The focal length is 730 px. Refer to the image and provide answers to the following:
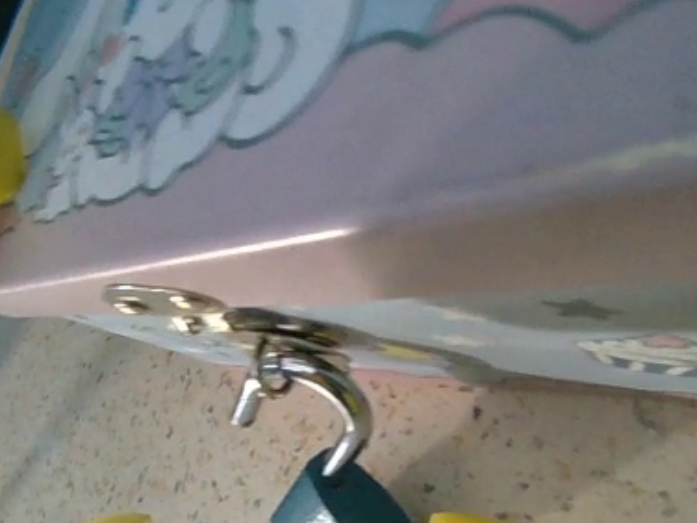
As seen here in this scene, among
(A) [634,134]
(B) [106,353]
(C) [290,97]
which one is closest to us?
(A) [634,134]

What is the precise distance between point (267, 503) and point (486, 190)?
0.440ft

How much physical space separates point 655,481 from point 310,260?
2.82 inches

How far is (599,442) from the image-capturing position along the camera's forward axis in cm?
11.4

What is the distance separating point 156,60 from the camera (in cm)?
9.4

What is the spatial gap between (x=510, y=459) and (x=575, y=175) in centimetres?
9.0

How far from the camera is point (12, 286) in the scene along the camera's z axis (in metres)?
0.11

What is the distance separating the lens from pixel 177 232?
7.3 centimetres

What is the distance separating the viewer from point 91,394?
250mm

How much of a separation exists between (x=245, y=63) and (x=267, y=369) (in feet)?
0.14

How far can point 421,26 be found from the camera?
2.14 inches

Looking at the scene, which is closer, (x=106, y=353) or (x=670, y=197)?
(x=670, y=197)

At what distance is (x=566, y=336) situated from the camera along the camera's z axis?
0.256 ft

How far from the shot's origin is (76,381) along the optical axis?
264 millimetres

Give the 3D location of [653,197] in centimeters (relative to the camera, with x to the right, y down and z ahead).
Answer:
(1.6, -0.3, 4.1)

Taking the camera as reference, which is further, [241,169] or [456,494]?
[456,494]

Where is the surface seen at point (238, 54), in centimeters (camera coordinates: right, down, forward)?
(-1.2, -2.2, 7.6)

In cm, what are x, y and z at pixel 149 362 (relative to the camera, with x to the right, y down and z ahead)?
(-6.4, 3.2, 22.6)

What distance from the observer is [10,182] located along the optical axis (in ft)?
0.41

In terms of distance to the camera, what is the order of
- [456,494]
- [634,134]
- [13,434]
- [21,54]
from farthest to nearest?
[13,434]
[21,54]
[456,494]
[634,134]

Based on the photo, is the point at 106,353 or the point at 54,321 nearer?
the point at 106,353

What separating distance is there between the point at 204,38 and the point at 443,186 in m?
0.05

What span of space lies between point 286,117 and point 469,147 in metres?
0.02
